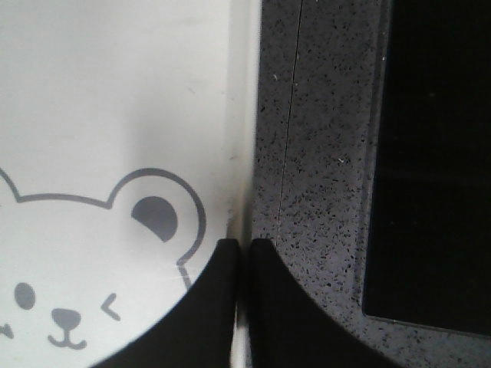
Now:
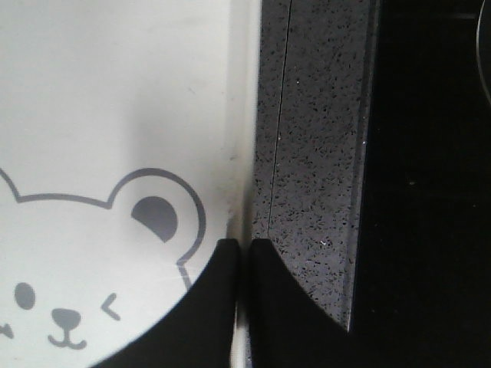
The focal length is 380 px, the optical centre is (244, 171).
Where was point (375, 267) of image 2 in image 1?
[394, 180]
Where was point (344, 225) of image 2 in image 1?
[362, 141]
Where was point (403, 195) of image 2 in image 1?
[423, 107]
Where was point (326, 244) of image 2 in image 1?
[345, 161]
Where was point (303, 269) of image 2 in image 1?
[321, 186]
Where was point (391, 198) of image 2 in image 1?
[411, 110]
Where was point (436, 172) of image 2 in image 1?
[457, 83]
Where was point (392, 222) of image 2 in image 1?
[412, 135]
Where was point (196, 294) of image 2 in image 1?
on the gripper
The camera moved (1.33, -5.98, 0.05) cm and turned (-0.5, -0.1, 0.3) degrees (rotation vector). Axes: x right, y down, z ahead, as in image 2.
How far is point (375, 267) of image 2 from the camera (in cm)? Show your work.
In image 1: (394, 180)
Lens distortion: small
With the camera's turn undone = (394, 180) rotated by (0.5, 0.1, -0.3) degrees = (395, 176)
Parallax in y = 176 - 267 = -91 px
Pixels from centre = 176 - 171 = 5 px
Depth = (focal length · move down - pixels from centre · move ahead) / parallax = (380 · (-5.98) - 5 · 0.05) / (-91) = (-2272.4 - 0.25) / (-91) = -2272.65 / (-91) = 25.0 cm
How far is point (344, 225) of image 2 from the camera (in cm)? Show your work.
In image 1: (362, 141)
Lens distortion: small
With the camera's turn undone = (362, 141) rotated by (0.5, 0.1, -0.3) degrees = (363, 137)
Parallax in y = 137 - 225 = -88 px
Pixels from centre = 137 - 171 = -34 px
Depth = (focal length · move down - pixels from centre · move ahead) / parallax = (380 · (-5.98) - (-34) · 0.05) / (-88) = (-2272.4 - (-1.7)) / (-88) = -2270.7 / (-88) = 25.8 cm
